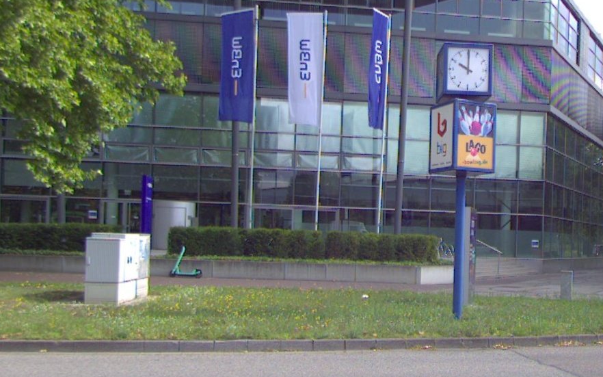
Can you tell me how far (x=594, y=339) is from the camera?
12497 millimetres

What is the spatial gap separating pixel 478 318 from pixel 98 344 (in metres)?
7.96

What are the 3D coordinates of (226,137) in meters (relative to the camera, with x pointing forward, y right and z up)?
(39.14, -4.10, 2.70)

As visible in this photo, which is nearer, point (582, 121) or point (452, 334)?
point (452, 334)

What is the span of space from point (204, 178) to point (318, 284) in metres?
21.4

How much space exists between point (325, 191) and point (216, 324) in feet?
83.2

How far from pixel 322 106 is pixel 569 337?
57.9 ft

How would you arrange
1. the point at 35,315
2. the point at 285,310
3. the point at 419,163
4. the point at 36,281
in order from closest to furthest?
the point at 35,315, the point at 285,310, the point at 36,281, the point at 419,163

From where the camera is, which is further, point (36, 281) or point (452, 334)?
point (36, 281)

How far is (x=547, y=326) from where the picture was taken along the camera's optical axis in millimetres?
14455

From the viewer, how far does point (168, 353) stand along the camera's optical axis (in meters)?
10.8

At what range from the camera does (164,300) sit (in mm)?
16512

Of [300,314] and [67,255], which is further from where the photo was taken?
[67,255]

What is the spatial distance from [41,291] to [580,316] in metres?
15.7

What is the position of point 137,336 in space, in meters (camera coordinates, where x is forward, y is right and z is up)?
(11.50, -2.70, -2.37)

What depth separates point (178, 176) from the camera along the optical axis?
45.2 meters

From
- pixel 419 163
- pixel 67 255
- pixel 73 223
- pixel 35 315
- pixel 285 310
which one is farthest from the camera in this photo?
pixel 73 223

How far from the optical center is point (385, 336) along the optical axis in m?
11.6

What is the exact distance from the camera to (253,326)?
43.0 ft

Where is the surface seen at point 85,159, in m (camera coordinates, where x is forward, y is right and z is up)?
(18.02, -5.39, 0.67)

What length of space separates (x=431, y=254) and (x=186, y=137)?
1792cm

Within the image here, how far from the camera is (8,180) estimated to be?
149 feet

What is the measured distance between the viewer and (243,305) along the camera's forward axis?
1702 centimetres
